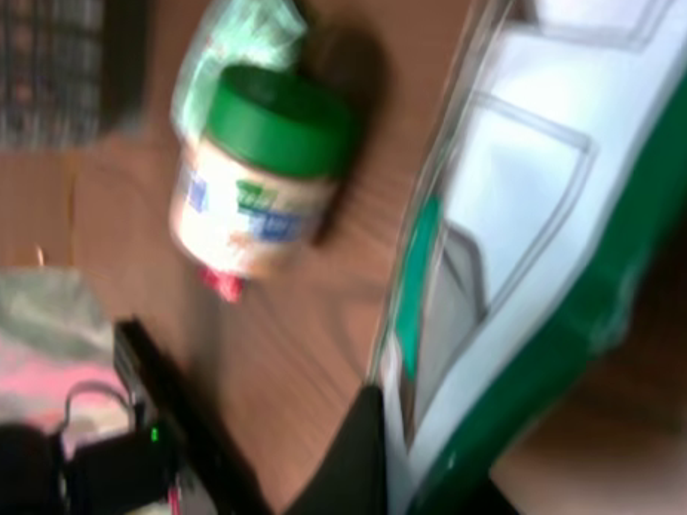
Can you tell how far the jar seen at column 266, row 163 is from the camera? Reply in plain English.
The range from the camera to the jar seen at column 266, row 163 is 20.0 centimeters.

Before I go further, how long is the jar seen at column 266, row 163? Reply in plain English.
End to end, the jar seen at column 266, row 163 spans about 9.6 centimeters.

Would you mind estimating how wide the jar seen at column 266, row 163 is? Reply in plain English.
To fit around the jar seen at column 266, row 163, the fingers should spread 6.2 centimeters.

